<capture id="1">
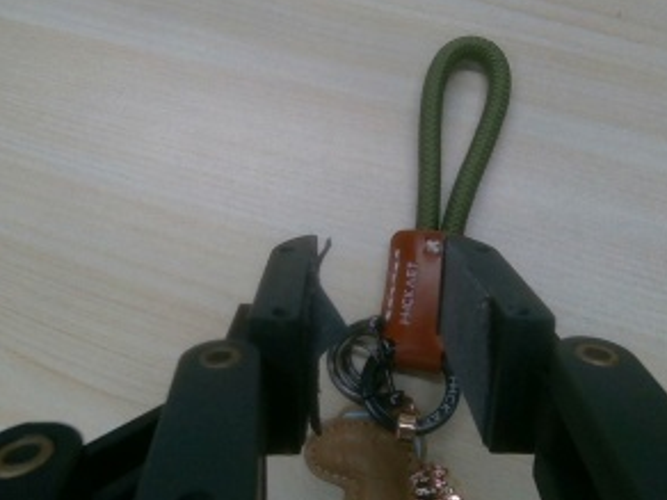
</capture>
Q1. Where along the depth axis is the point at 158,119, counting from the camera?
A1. Approx. 176 mm.

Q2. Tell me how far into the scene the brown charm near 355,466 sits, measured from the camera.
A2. Approx. 141 mm.

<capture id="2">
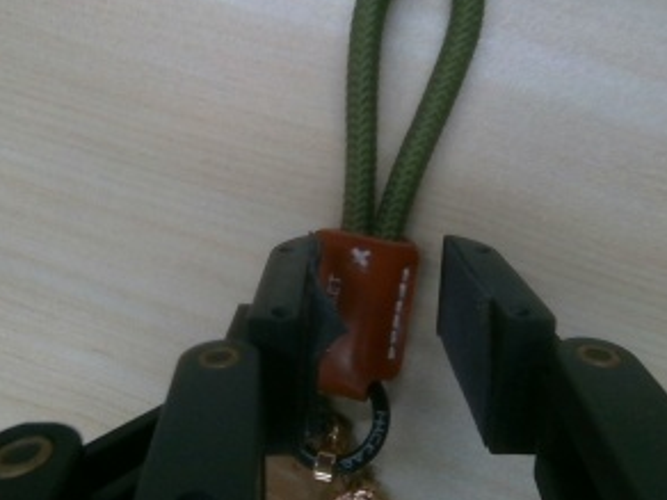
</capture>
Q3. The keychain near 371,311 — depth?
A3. Approx. 108 mm.

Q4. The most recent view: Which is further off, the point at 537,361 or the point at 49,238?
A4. The point at 49,238.

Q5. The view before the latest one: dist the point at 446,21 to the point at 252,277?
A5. Approx. 108 mm.

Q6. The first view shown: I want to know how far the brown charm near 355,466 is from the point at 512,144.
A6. Approx. 108 mm.

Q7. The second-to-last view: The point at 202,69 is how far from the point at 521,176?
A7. Approx. 116 mm.

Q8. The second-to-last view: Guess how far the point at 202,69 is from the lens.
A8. Approx. 177 mm.

